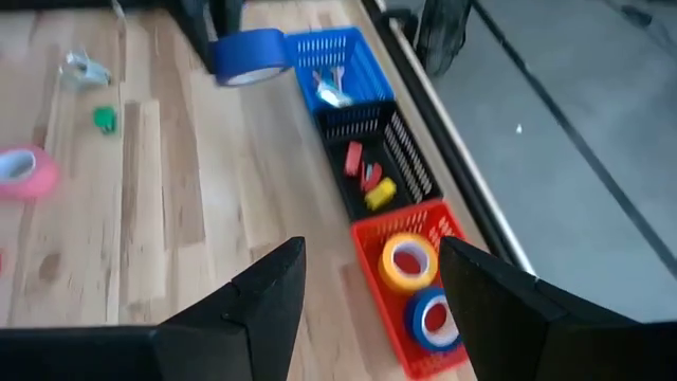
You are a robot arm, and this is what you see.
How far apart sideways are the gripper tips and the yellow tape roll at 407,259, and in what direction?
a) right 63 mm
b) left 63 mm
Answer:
a)
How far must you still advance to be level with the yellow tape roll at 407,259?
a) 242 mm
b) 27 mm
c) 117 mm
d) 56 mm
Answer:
a)
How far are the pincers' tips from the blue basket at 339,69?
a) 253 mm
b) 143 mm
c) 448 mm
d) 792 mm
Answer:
c)
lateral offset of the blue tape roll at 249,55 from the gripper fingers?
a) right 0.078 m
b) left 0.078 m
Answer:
b)
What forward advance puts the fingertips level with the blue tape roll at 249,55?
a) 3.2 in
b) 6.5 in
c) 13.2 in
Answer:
b)
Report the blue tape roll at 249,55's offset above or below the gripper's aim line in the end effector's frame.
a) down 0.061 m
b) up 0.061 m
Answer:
b)
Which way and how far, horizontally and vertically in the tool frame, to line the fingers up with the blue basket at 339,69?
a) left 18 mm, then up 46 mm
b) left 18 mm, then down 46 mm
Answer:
a)
